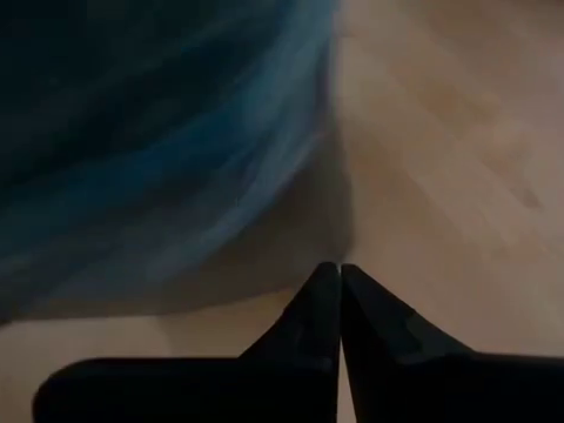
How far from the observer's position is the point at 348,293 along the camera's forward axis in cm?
8.2

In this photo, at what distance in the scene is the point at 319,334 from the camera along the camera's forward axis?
0.06m

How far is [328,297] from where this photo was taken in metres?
0.08

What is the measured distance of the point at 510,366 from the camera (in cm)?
3.4

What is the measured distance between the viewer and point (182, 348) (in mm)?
299

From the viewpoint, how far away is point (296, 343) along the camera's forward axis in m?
0.06

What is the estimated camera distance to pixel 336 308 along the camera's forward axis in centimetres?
7.5

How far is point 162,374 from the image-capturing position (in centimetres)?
3.5

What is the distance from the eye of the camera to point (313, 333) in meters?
0.06
